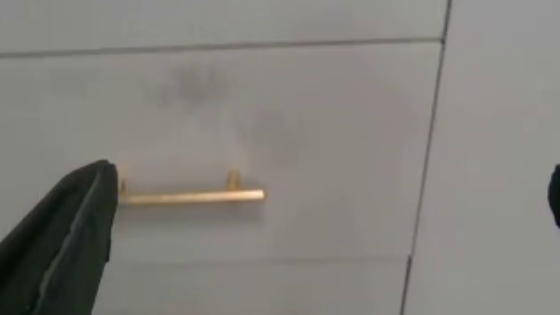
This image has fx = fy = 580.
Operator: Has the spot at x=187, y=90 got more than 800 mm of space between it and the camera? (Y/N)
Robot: N.
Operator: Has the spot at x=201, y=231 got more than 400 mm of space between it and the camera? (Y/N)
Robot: Y.
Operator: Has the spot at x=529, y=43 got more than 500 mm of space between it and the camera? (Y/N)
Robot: N.
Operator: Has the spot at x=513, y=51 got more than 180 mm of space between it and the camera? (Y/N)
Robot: Y.
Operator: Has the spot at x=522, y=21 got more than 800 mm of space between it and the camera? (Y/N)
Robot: N.
